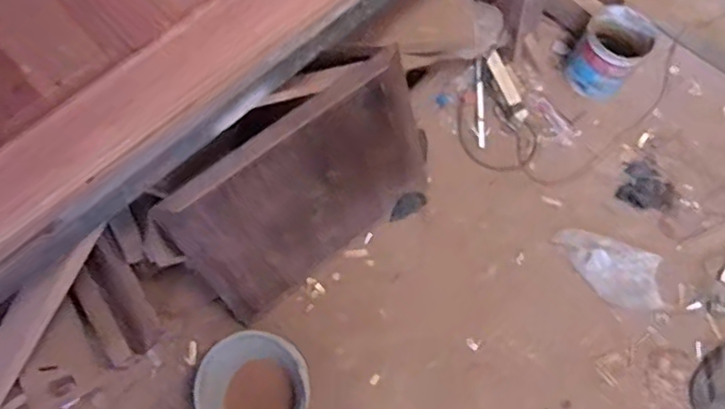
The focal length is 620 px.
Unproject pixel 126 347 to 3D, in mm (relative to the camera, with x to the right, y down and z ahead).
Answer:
(-546, 330, 1441)

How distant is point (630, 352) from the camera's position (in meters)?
1.551

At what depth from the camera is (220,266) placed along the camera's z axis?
147.5cm

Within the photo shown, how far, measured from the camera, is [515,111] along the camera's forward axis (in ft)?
6.009

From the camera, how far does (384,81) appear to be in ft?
4.580

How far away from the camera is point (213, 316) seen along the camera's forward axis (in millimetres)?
1615

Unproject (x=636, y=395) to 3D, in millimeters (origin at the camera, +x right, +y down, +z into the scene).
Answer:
(666, 463, 1512)

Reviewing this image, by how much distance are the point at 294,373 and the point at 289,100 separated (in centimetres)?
63.2

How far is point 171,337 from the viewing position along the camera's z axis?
1.578 metres

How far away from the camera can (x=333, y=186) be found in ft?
4.891

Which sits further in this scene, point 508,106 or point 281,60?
point 508,106

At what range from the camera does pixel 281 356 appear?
1.453 m

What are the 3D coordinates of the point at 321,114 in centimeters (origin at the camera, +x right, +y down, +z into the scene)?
(-8.8, -19.3, 132.9)

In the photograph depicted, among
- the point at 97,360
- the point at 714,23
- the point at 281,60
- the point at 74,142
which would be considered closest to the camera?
the point at 74,142

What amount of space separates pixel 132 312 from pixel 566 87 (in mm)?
1328

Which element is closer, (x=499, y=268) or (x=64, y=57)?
(x=64, y=57)

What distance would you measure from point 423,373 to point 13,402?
3.250 feet

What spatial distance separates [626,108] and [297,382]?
1223mm

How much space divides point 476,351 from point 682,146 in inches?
33.50

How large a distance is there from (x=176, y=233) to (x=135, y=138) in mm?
508

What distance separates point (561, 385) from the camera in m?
1.523

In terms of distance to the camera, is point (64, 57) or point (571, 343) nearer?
point (64, 57)

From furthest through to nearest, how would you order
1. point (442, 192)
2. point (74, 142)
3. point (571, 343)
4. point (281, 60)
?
point (442, 192) > point (571, 343) > point (281, 60) > point (74, 142)
